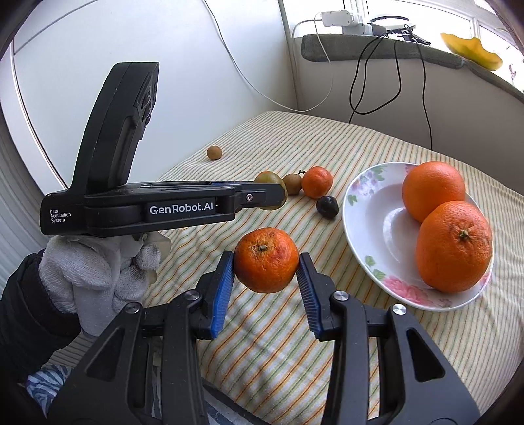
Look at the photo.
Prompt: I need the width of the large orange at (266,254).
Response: roughly 0.036 m

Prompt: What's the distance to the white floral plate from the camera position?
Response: roughly 0.172 m

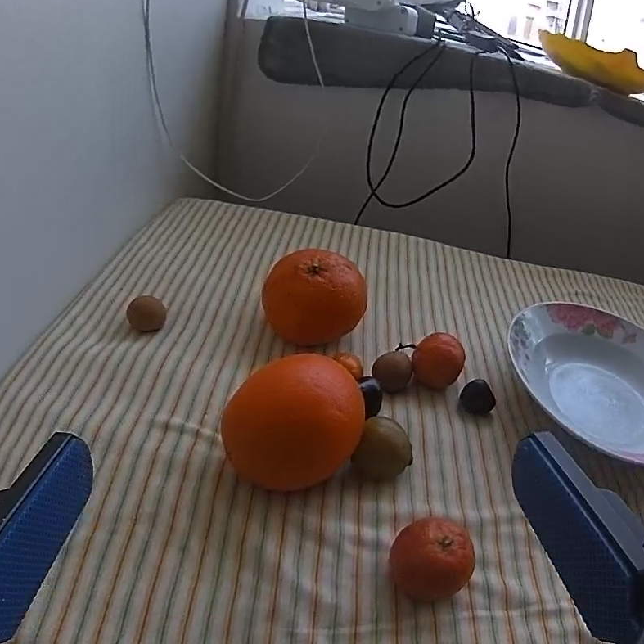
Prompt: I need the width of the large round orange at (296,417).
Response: roughly 0.071 m

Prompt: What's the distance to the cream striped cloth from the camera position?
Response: roughly 0.182 m

